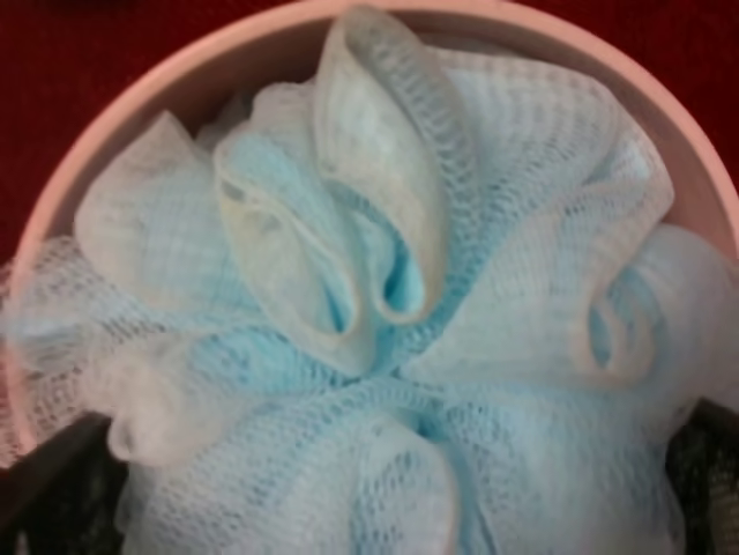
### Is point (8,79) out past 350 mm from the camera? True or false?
false

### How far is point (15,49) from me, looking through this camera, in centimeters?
around 20.5 cm

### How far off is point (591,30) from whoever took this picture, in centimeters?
around 19.4 cm

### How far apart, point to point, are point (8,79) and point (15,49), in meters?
around 0.009 m

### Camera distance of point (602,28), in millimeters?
around 193 mm

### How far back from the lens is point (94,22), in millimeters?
around 202 mm

